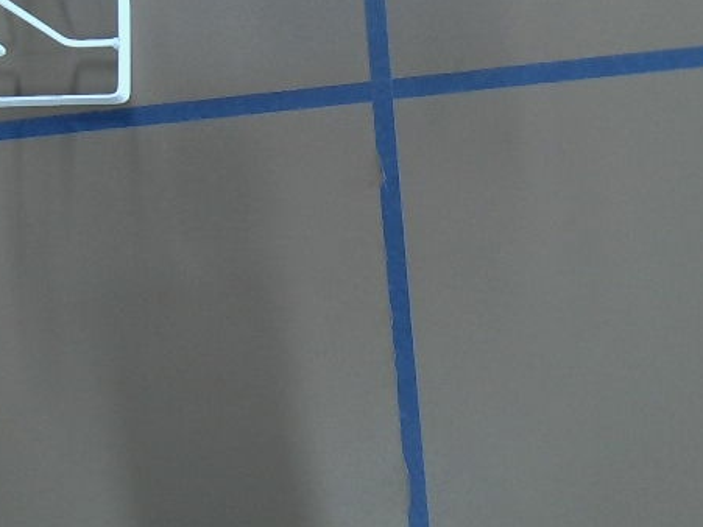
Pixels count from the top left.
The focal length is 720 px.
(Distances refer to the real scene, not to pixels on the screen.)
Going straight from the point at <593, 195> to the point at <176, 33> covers 8.4 inches.
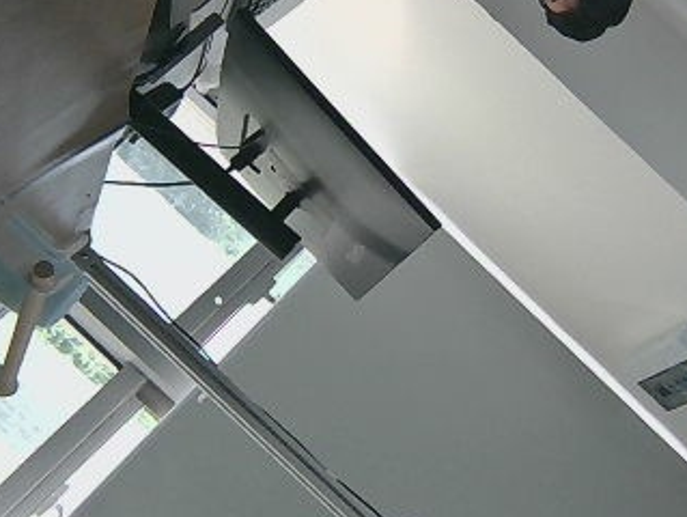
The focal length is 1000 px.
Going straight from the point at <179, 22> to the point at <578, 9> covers 44.1 inches.
